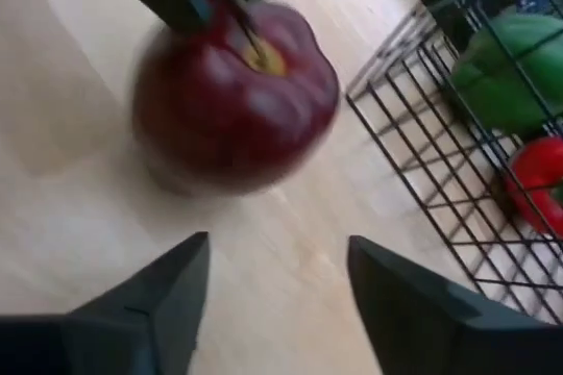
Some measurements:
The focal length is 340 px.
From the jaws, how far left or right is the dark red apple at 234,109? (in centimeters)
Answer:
Probably 1.5 centimeters to the left.
